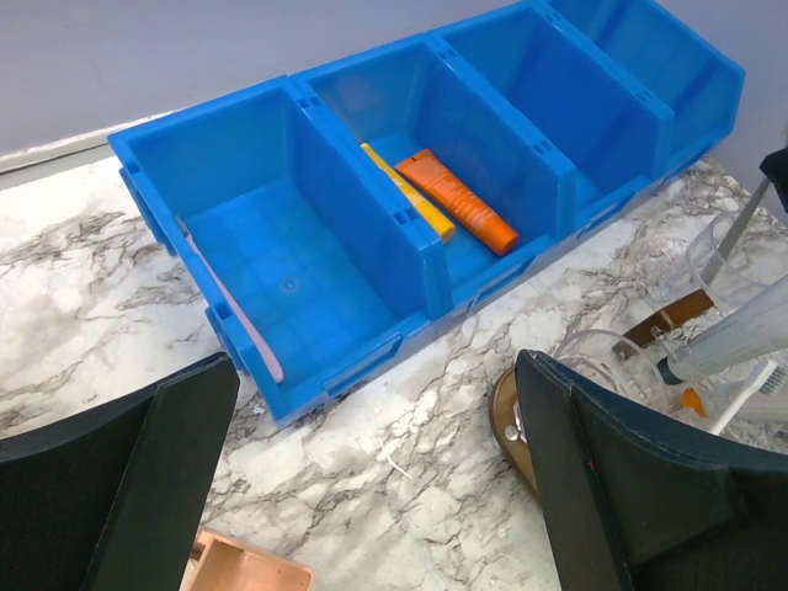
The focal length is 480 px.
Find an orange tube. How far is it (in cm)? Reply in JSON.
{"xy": [422, 166], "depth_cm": 51.7}
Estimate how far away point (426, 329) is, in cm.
39.1
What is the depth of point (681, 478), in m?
0.07
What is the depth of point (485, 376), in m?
0.43
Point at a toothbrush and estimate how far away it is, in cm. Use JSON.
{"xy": [767, 378], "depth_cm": 30.3}
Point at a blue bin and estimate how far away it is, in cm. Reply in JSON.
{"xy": [315, 253], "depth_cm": 45.9}
